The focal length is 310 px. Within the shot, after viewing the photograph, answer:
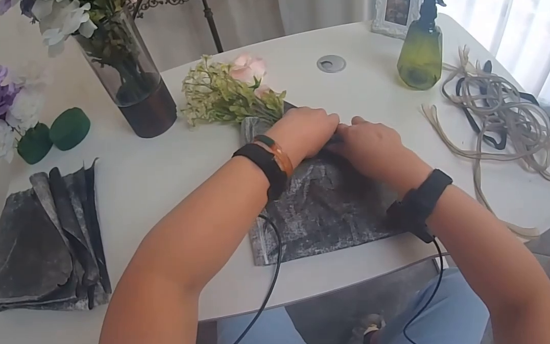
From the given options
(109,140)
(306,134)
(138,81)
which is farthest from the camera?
(109,140)

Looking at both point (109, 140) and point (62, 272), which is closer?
point (62, 272)

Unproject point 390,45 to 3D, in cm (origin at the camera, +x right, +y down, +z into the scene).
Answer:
(24.9, -26.9, 60.2)

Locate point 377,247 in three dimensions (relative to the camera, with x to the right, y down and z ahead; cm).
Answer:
(13.2, 9.6, 38.2)

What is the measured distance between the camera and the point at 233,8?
4.121 ft

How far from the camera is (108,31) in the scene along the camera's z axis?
14.59 inches

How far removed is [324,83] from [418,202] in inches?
12.48

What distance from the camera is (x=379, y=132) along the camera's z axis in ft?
1.245

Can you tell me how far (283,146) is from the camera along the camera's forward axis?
0.344m

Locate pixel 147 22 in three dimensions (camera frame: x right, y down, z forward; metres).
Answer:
(-0.491, -0.586, 1.052)

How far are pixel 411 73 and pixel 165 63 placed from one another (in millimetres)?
1085

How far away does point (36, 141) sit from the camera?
0.550m

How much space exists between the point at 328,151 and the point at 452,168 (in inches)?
7.94

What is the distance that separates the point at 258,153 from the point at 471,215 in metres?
0.232

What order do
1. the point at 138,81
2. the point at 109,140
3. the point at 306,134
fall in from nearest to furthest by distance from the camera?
the point at 306,134, the point at 138,81, the point at 109,140

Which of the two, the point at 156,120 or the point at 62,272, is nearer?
the point at 62,272

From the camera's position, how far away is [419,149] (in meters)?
0.469

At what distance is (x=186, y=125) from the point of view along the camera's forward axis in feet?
1.794

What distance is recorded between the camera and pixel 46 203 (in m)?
0.414

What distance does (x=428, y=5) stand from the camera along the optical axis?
407 millimetres

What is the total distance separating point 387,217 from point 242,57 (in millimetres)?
369

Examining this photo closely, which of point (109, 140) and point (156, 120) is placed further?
point (109, 140)

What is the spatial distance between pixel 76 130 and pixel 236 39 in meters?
0.950
